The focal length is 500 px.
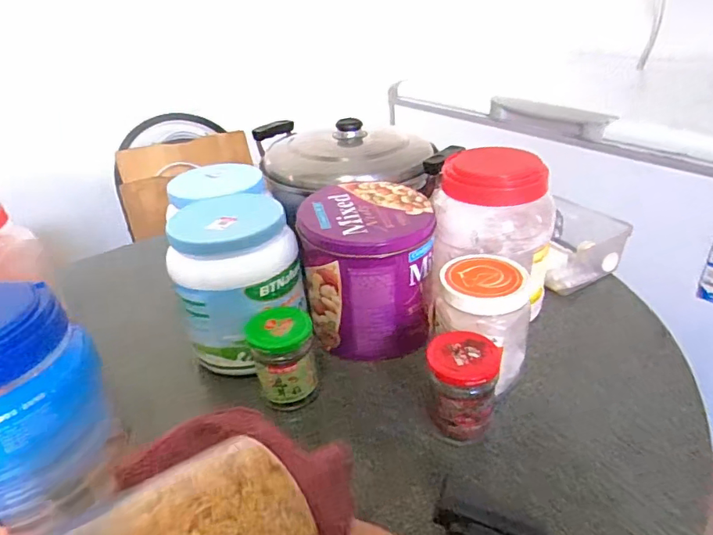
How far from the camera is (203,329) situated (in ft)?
1.750

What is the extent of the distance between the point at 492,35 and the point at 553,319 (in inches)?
58.31

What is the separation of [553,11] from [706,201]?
3.234 feet

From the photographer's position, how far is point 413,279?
532mm

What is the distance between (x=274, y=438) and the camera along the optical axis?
0.933 ft

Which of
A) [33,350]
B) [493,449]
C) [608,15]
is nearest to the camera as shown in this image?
[33,350]

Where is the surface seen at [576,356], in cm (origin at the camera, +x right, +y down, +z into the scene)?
(24.2, 9.8, 54.2)

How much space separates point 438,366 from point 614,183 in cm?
89.6

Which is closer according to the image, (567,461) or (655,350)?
(567,461)

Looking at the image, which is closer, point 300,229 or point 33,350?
point 33,350

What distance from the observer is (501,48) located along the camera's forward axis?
176.2 cm

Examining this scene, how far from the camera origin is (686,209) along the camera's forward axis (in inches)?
38.66

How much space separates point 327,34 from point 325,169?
1.135 metres

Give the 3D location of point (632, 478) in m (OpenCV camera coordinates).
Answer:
(0.236, 0.180, 0.421)

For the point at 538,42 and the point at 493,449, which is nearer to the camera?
the point at 493,449

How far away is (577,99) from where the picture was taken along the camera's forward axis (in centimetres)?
164.1

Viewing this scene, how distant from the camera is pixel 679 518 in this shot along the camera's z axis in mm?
392

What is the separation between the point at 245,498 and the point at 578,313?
489 millimetres

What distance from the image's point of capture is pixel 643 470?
42.7cm

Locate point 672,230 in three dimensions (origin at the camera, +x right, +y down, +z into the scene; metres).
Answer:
(0.670, -0.079, 1.039)

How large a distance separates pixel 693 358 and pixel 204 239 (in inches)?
47.08

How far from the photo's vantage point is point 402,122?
1.564 metres

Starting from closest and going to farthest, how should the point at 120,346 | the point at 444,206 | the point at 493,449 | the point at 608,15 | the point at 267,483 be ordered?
the point at 267,483 < the point at 493,449 < the point at 444,206 < the point at 120,346 < the point at 608,15
